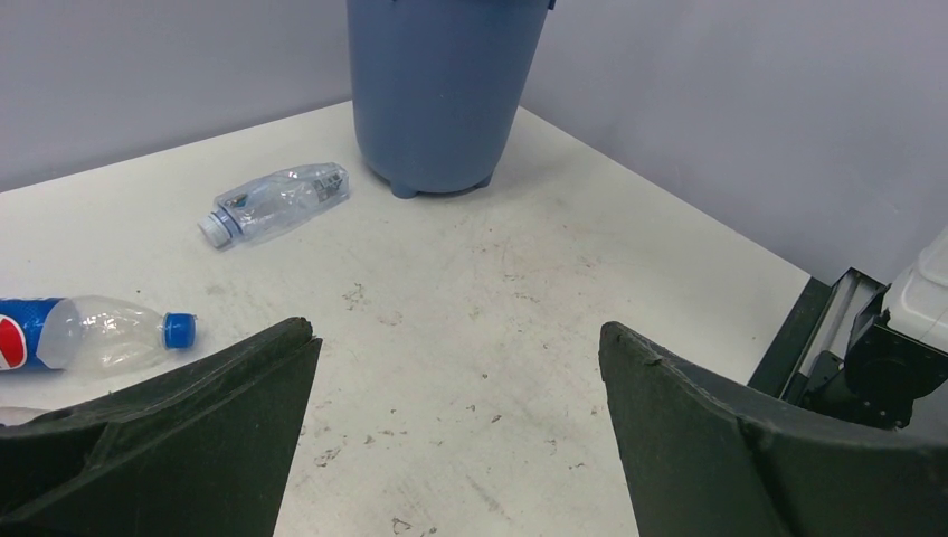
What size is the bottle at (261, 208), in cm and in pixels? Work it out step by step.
Actual span ≈ 17.8 cm
Edge pixels: (203, 233), (346, 173)
Span in the image = √((346 - 203)² + (233 - 173)²) = 155 px
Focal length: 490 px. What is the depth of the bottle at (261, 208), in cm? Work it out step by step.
Distance from the camera = focal length · actual span / span in the image = 490 · 17.8 / 155 = 56.3 cm
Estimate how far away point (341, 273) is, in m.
0.526
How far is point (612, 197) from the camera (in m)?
0.724
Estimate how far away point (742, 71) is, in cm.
66.8
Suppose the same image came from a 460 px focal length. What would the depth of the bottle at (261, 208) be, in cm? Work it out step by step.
Distance from the camera = focal length · actual span / span in the image = 460 · 17.8 / 155 = 52.8 cm
